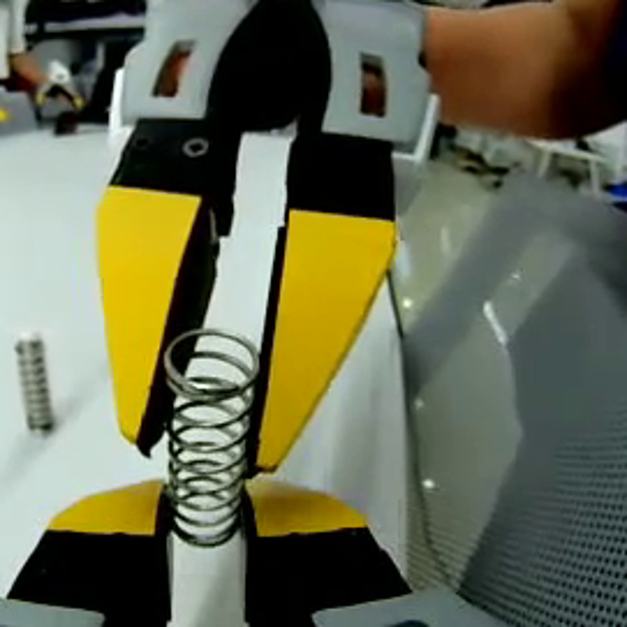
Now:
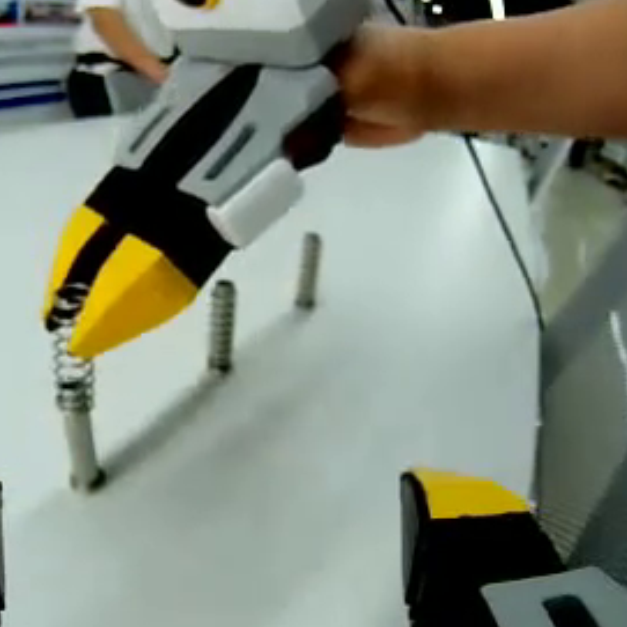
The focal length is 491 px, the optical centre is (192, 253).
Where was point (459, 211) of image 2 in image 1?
hidden
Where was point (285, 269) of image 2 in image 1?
hidden
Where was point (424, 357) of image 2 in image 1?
hidden
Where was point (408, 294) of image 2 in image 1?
[250, 316]
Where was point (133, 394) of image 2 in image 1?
out of view
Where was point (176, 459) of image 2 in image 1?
[2, 538]
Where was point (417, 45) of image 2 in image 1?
moved
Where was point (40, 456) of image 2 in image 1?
out of view
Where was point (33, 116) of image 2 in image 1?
out of view
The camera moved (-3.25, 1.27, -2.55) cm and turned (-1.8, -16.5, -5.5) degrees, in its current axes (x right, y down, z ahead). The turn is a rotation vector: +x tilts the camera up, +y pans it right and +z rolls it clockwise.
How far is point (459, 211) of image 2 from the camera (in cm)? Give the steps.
Match in image 1: hidden, so can't triangulate
Depth ~ 63.3 cm
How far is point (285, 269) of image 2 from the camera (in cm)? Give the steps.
Match in image 1: hidden, so can't triangulate
Depth ~ 43.5 cm
